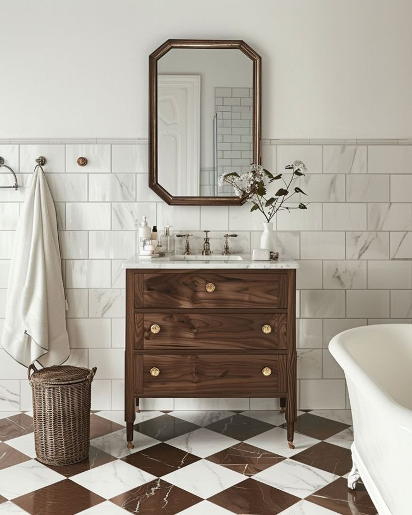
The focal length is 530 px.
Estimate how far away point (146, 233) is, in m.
2.820
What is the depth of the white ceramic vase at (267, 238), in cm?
282.8
